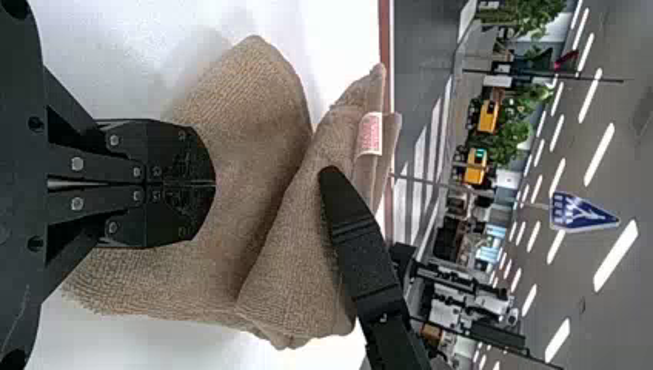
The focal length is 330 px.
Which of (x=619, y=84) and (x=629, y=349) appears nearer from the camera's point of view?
(x=629, y=349)

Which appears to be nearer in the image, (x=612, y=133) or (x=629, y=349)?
(x=629, y=349)

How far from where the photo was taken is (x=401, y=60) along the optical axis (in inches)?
130.36

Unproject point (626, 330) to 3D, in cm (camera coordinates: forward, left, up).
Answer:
(380.0, -343.6, -168.9)

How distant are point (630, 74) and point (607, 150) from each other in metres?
1.232

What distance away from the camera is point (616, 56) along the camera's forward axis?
6.272 meters

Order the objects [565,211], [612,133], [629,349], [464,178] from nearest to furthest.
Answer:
[565,211]
[629,349]
[612,133]
[464,178]

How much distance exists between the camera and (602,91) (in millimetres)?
6631

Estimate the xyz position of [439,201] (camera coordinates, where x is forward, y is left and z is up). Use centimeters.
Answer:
(807.4, -273.6, -42.7)

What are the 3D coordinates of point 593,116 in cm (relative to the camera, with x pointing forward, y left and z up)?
(683.3, -552.7, 139.1)

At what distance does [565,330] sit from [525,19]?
21.055ft

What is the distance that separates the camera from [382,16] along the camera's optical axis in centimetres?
262.4

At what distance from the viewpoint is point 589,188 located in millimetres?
6054

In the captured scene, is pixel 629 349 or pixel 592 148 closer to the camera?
pixel 629 349

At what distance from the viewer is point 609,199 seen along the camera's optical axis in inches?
197.58

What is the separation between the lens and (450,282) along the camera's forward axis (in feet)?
13.028

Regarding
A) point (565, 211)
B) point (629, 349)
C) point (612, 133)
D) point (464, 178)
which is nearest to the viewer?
point (565, 211)

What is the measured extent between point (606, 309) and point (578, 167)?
3789mm

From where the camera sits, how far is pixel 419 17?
357.5cm

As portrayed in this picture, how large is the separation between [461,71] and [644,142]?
3153mm

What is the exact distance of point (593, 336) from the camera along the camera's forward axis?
4.544m

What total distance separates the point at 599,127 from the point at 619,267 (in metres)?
3.246

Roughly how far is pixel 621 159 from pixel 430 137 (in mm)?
2781
